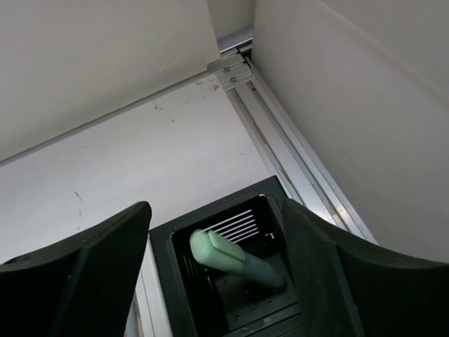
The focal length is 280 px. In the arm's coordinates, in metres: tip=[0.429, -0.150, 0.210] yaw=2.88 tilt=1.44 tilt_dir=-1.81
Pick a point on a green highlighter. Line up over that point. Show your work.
Green highlighter: pixel (212, 250)
Going straight down, the gripper lands at: (236, 243)
Offset right in the picture ≈ -0.014 m
Offset up in the picture ≈ -0.008 m
Picture right, in the arm's axes = (cos(yaw), sin(yaw)) = (cos(2.88), sin(2.88)) = (-0.966, 0.259)
Picture up, in the arm's axes = (-sin(yaw), cos(yaw)) = (-0.259, -0.966)
Move = offset right × picture right + offset up × picture up = -0.014 × (-0.966, 0.259) + (-0.008) × (-0.259, -0.966) = (0.016, 0.004) m
Target = tip + move = (0.429, -0.150) + (0.016, 0.004) = (0.445, -0.146) m
Length of the move = √(0.016² + 0.004²) = 0.016 m
Lined up before moving (within 0.02 m)? 0.016 < 0.02, so yes
